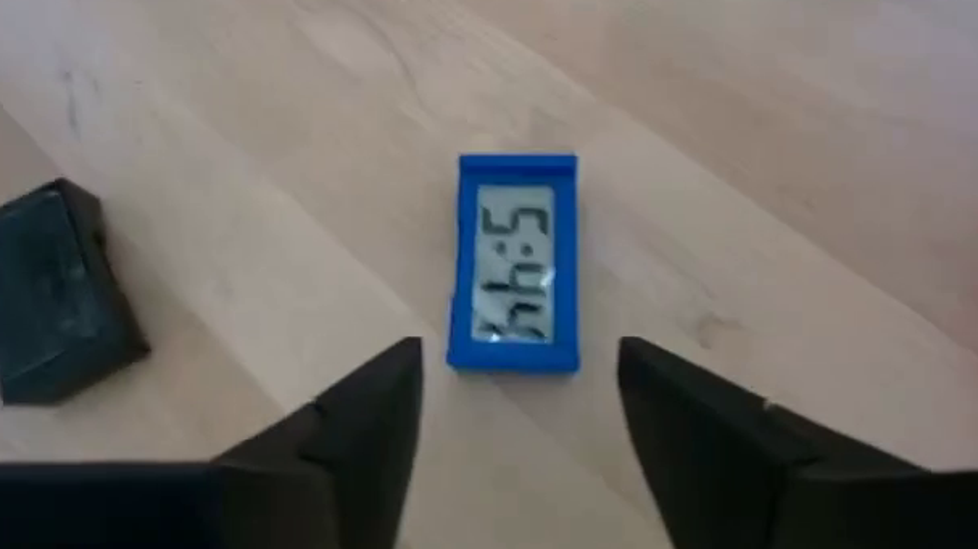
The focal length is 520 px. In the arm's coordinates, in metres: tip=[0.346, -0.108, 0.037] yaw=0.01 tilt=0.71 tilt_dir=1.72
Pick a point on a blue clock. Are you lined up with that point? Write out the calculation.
Blue clock: pixel (513, 263)
Going straight down, the gripper lands at: (523, 375)
Gap right in the image ~ -0.002 m
Gap up in the image ~ 0.031 m
Image right, in the arm's axes = (cos(yaw), sin(yaw)) = (cos(0.01), sin(0.01)) = (1.000, 0.010)
Image up, in the arm's axes = (-sin(yaw), cos(yaw)) = (-0.010, 1.000)
Move = gap right * image right + gap up * image up = -0.002 * (1.000, 0.010) + 0.031 * (-0.010, 1.000) = (-0.002, 0.031) m
Target = tip + move = (0.346, -0.108) + (-0.002, 0.031) = (0.344, -0.077) m
Distance to move = sqrt((-0.002)**2 + 0.031**2) = 0.031 m
Lined up (within 0.02 m)? 0.031 >= 0.02, so no
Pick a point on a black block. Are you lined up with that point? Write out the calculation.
Black block: pixel (49, 290)
Going straight down, the gripper lands at: (523, 375)
Gap right in the image ~ -0.135 m
Gap up in the image ~ 0.024 m
Image right, in the arm's axes = (cos(yaw), sin(yaw)) = (cos(0.01), sin(0.01)) = (1.000, 0.010)
Image up, in the arm's axes = (-sin(yaw), cos(yaw)) = (-0.010, 1.000)
Move = gap right * image right + gap up * image up = -0.135 * (1.000, 0.010) + 0.024 * (-0.010, 1.000) = (-0.135, 0.023) m
Target = tip + move = (0.346, -0.108) + (-0.135, 0.023) = (0.211, -0.085) m
Distance to move = sqrt((-0.135)**2 + 0.023**2) = 0.137 m
Lined up (within 0.02 m)? 0.137 >= 0.02, so no
